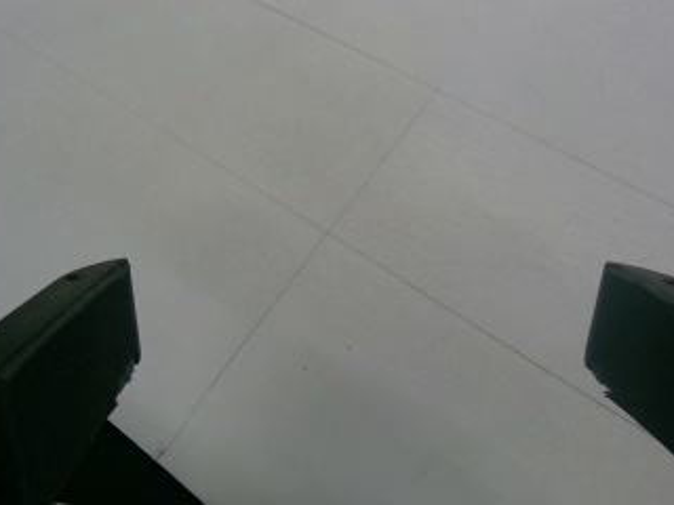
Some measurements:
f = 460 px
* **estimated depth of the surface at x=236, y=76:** 0.228 m
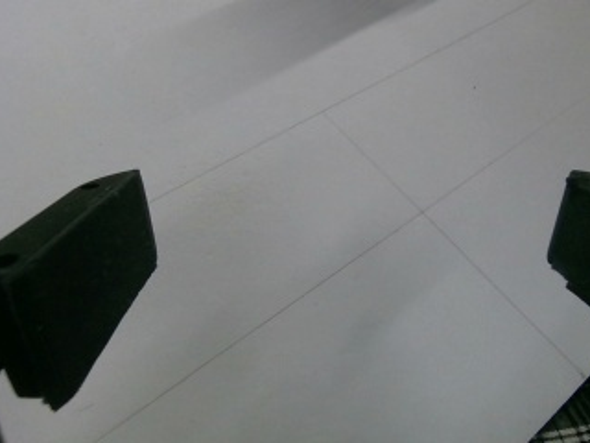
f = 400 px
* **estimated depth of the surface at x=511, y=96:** 0.257 m
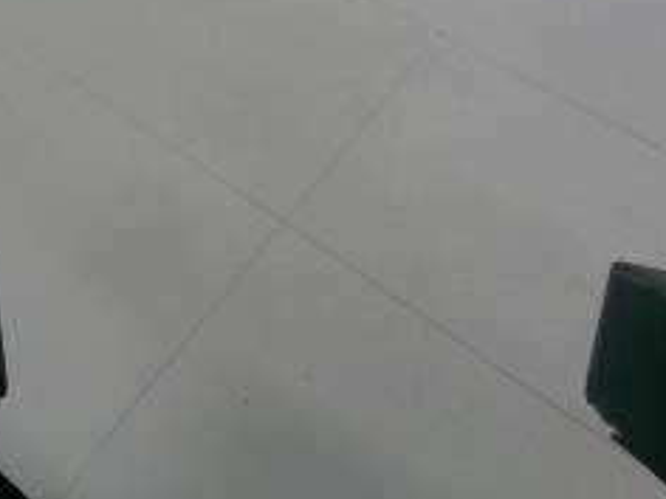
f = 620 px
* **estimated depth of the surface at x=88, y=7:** 0.222 m
